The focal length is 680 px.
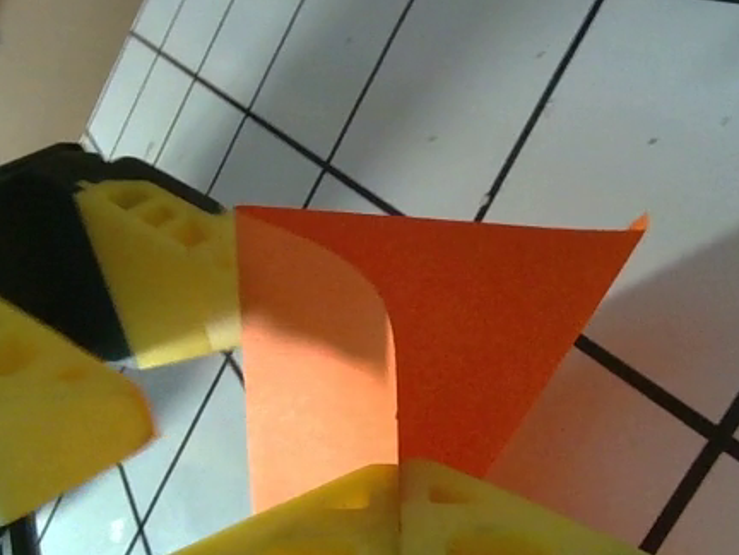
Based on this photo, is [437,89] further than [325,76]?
No

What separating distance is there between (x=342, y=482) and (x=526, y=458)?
0.115 metres

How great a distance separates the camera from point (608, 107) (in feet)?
0.641

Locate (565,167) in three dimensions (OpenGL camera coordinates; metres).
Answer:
(0.059, 0.033, -0.202)

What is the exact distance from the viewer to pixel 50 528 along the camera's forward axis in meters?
0.425

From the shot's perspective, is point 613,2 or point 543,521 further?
point 613,2

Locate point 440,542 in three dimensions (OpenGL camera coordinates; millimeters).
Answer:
(7, -27, -70)

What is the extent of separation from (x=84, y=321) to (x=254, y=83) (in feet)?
0.704

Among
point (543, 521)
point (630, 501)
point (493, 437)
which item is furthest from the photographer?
point (630, 501)

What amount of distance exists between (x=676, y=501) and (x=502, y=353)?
70mm

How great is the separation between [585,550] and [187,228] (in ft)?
0.455

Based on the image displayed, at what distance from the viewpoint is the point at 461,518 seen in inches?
2.93

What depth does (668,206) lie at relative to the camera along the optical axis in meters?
0.173

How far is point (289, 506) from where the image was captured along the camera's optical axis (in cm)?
7.9

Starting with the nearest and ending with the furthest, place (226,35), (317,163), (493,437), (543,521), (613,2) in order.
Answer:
(543,521) → (493,437) → (613,2) → (317,163) → (226,35)

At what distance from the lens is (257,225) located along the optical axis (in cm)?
13.5

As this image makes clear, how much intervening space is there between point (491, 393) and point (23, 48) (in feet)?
2.205

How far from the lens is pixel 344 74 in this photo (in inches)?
12.24

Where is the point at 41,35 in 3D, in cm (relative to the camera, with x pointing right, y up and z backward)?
(-31.4, 23.2, -64.1)

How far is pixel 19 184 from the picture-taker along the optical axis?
0.609ft

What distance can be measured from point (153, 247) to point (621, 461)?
5.09 inches

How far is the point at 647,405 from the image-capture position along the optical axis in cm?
16.4

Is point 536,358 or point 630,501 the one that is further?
point 630,501
